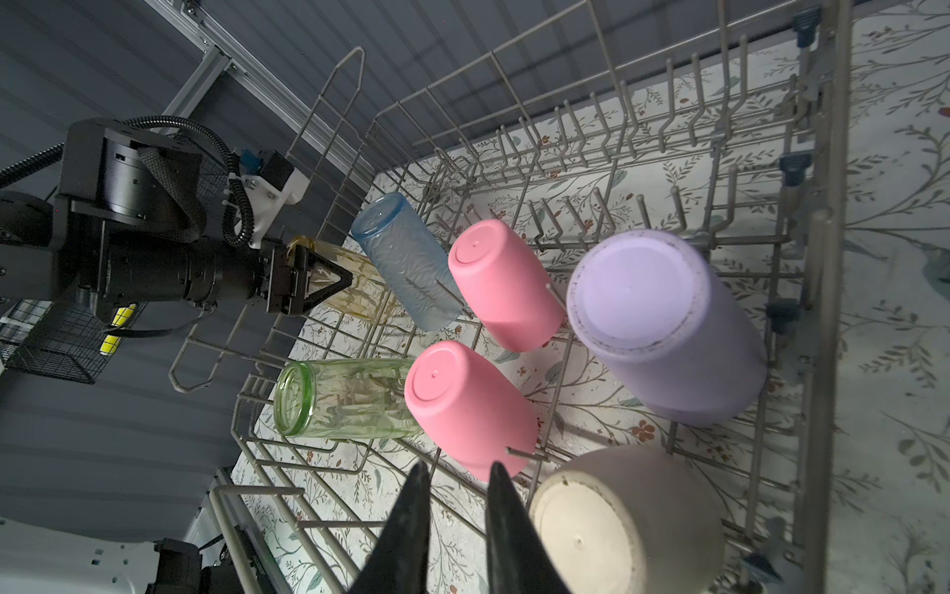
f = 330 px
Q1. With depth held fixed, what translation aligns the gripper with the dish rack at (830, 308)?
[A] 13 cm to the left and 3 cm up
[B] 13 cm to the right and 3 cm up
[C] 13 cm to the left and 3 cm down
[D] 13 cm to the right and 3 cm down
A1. B

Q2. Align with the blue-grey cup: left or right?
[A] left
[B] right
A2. A

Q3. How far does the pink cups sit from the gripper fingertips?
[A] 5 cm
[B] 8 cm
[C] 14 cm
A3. C

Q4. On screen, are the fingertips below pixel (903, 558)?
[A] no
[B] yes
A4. A

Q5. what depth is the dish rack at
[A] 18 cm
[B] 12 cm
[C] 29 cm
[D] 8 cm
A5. B

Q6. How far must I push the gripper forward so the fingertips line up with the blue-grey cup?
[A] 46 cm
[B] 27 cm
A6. B

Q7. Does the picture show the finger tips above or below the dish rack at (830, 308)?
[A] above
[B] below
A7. B

